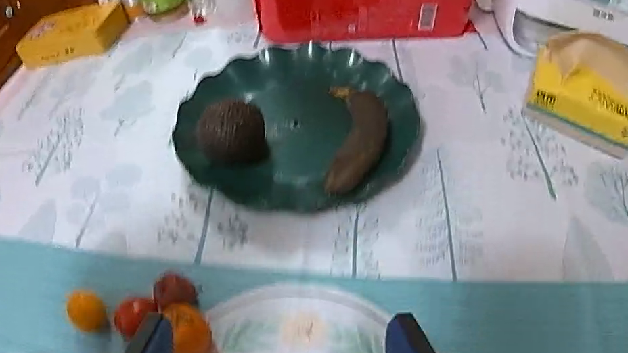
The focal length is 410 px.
> Judging by the image, how wide do you think the dark avocado at 230,132 is?
A: 9.9 in
B: 4.8 in
C: 2.4 in
C
> checking depth order, the dark green scalloped plate or the dark avocado at 230,132 nearer the camera?
A: the dark avocado
B: the dark green scalloped plate
A
> depth of the red tomato at 132,309
A: 11.2 in
B: 7.6 in
C: 5.2 in
D: 3.6 in
A
> Can you measure the red tomato at 132,309 to the dark avocado at 230,132?
A: 4.5 in
B: 3.2 in
C: 2.2 in
D: 6.5 in
D
